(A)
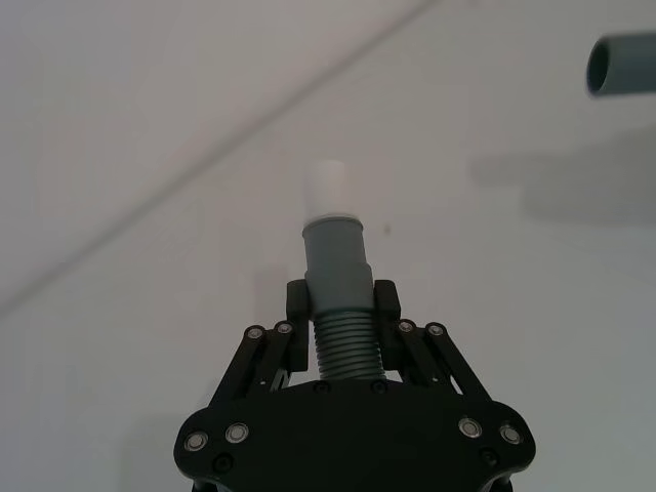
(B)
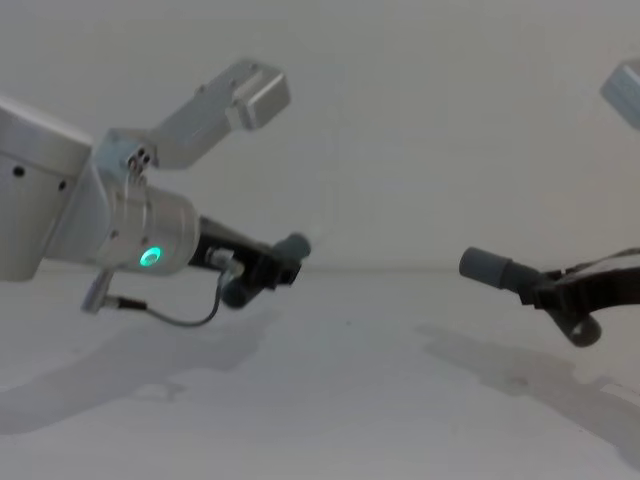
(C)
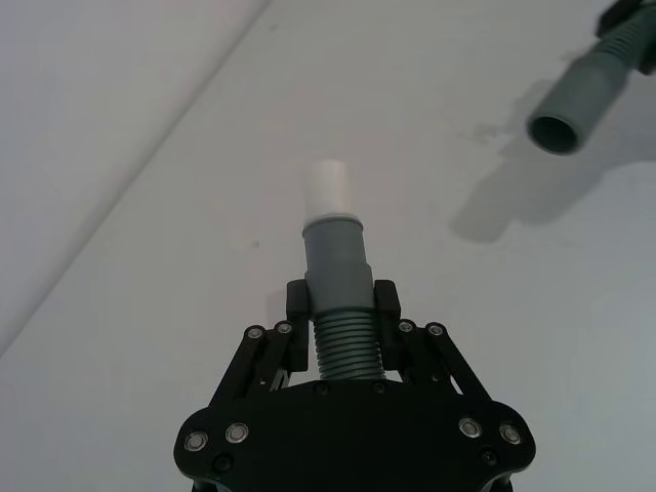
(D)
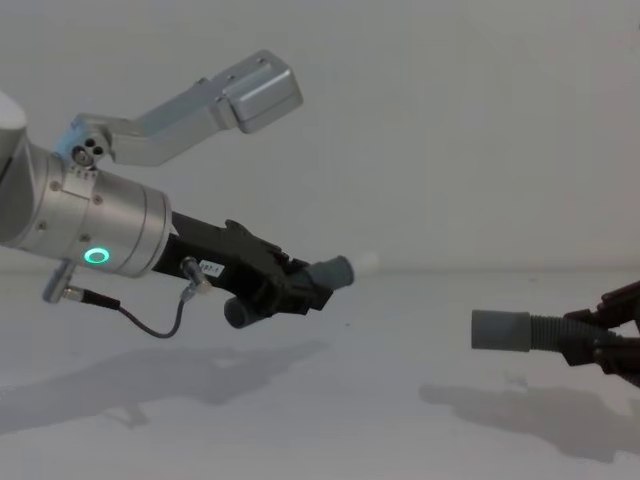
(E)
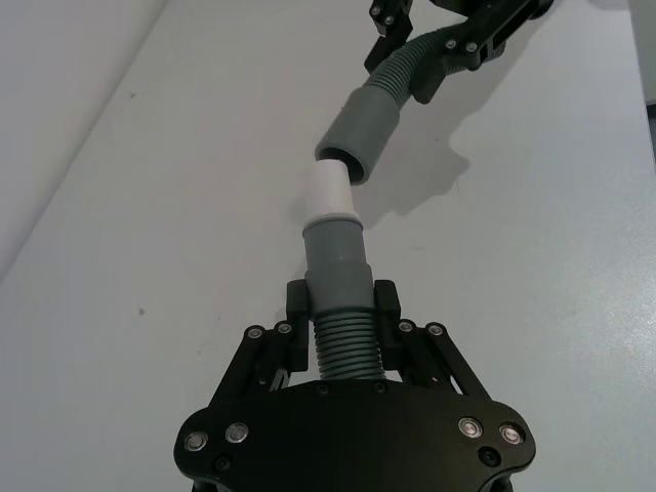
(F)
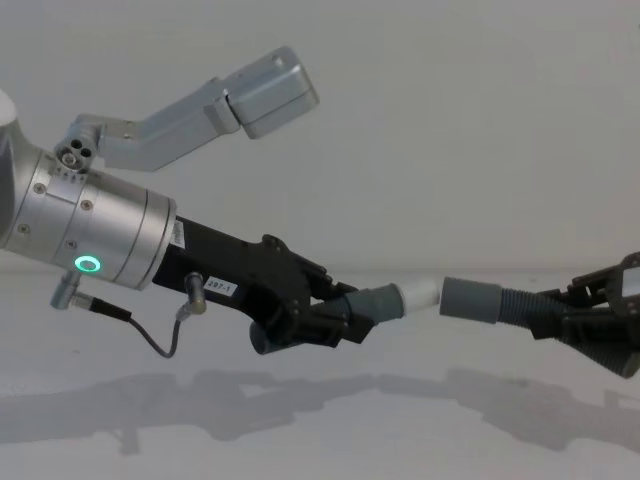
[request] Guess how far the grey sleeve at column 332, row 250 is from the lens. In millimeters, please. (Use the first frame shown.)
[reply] approx. 171mm
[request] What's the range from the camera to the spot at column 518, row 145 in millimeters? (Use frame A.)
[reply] approx. 348mm
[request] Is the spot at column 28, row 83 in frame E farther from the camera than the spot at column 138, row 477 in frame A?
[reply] yes
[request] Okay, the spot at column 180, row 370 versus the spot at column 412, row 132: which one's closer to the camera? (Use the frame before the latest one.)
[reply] the spot at column 180, row 370
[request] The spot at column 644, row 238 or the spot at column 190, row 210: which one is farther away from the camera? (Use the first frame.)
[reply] the spot at column 190, row 210
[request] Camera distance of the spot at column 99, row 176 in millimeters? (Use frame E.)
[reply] approx. 439mm
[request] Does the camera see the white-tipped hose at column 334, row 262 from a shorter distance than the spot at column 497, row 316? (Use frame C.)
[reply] yes
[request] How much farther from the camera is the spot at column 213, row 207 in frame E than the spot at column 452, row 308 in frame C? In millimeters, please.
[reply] 112mm
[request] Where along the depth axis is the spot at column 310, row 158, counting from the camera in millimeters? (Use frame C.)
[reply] approx. 380mm
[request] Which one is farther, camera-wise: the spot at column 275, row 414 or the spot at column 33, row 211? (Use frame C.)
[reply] the spot at column 33, row 211
